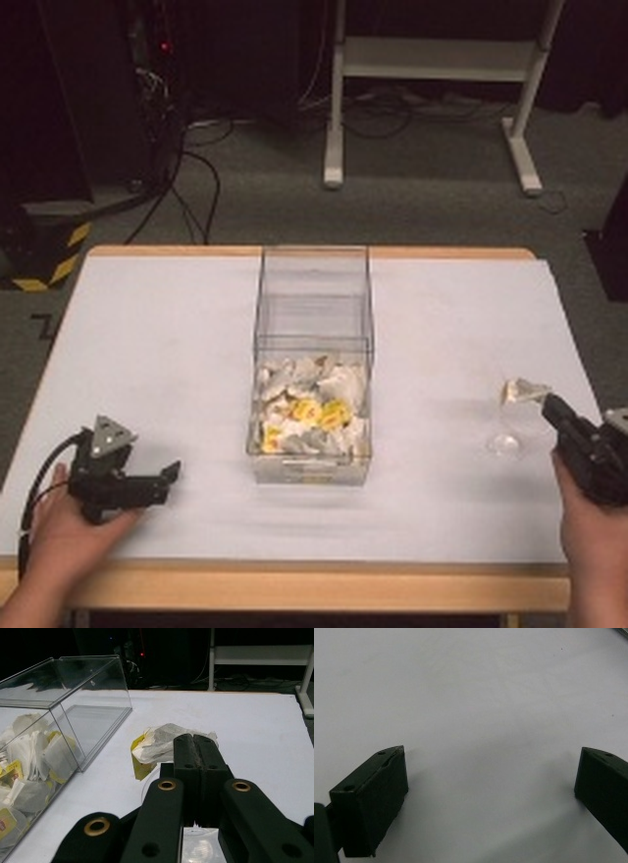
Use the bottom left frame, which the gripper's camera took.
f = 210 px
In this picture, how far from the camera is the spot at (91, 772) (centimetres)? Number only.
32.1
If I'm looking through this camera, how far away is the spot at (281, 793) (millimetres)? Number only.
244
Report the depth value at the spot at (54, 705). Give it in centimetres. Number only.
25.9
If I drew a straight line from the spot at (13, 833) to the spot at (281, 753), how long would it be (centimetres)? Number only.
34.6
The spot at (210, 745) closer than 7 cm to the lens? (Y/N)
N
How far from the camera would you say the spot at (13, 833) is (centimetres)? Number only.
23.9
